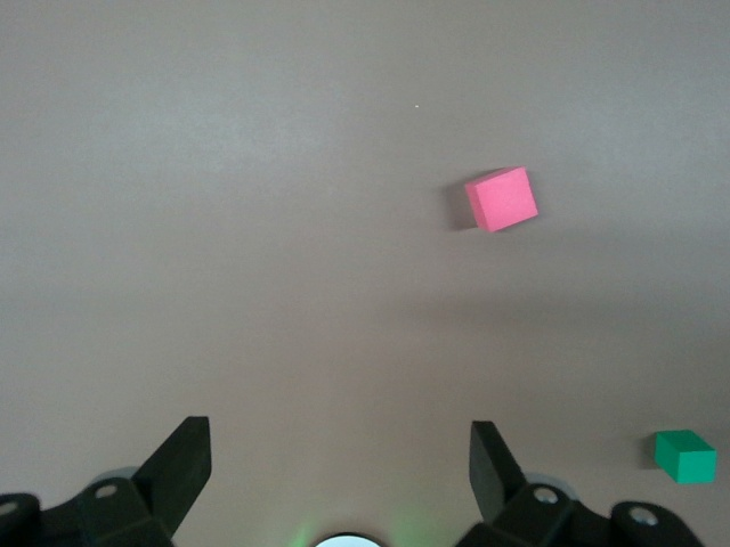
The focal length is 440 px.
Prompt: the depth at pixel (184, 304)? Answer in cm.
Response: 60.6 cm

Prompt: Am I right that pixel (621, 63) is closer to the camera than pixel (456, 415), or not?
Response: yes

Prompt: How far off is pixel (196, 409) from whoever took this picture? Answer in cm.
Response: 64.2 cm

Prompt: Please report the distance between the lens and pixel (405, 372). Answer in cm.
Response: 62.3 cm

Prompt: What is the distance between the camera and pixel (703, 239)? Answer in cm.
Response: 57.5 cm

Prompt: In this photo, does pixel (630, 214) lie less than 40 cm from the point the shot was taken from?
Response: no

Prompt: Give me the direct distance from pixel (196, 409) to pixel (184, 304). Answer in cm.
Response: 15.9 cm

